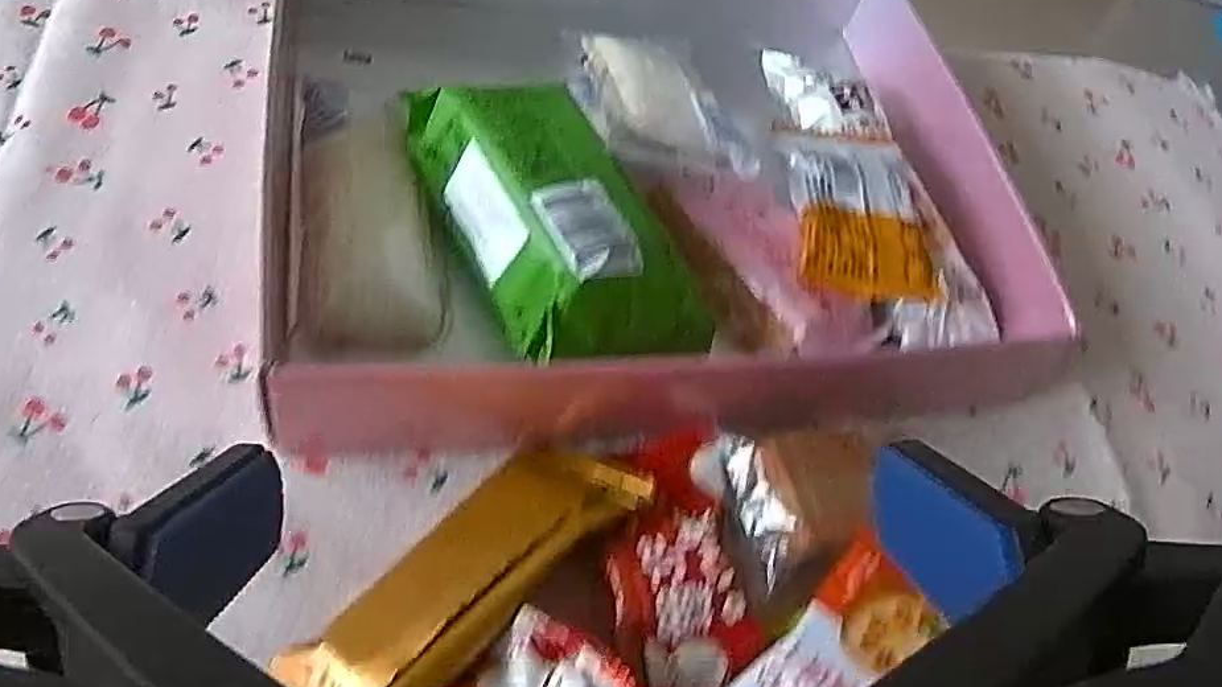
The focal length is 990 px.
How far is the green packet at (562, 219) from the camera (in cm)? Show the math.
True span ≈ 5.0 cm
Edge pixels: (475, 267), (629, 184)
Span in pixels = √((629 − 475)² + (267 − 184)²) = 175 px
Depth = focal length × true span / span in pixels = 990 × 5.0 / 175 = 28.3 cm
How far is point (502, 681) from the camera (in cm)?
21.4
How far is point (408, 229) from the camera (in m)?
0.29
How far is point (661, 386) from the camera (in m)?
0.26
